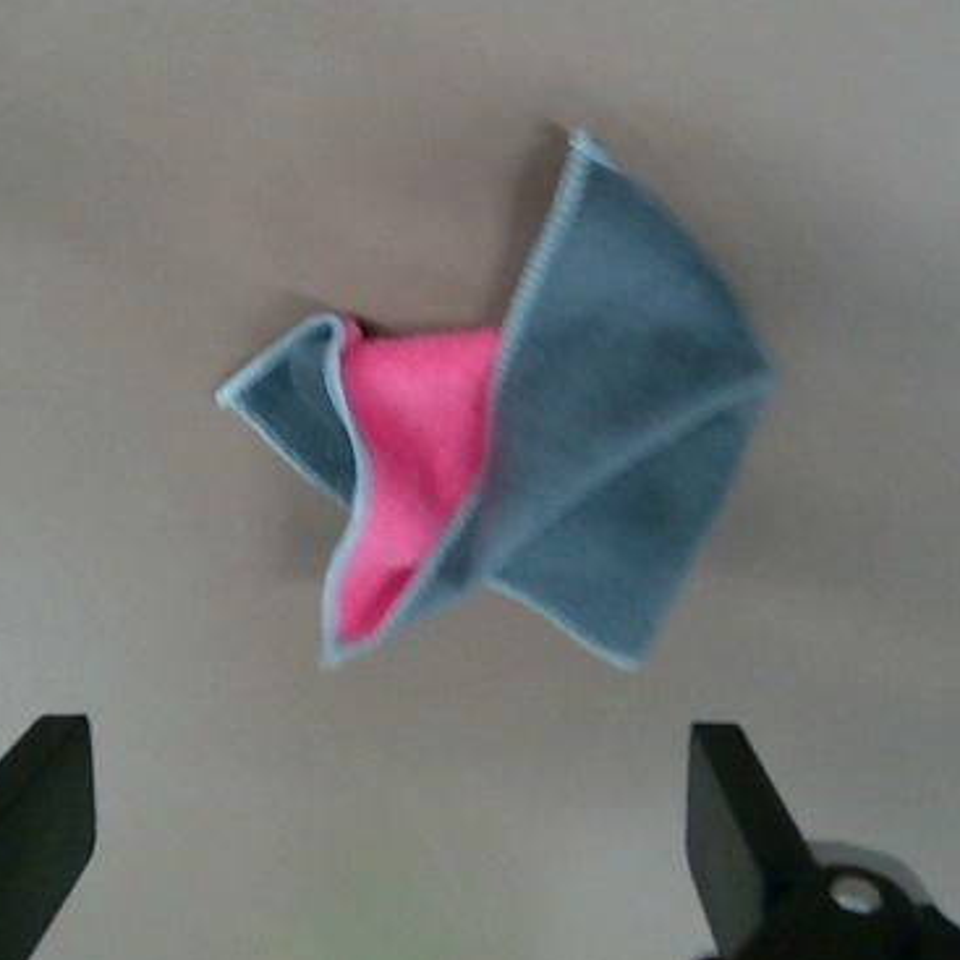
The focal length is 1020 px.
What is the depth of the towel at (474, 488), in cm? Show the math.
Real span ≈ 18.6 cm
Opposite edges: (325, 592), (738, 307)
Span in pixels = √((738 − 325)² + (592 − 307)²) = 502 px
Depth = focal length × real span ÷ span in pixels = 1020 × 18.6 ÷ 502 = 37.8 cm
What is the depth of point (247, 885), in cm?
49.9
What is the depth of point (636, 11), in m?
0.326
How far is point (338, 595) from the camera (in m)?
0.389
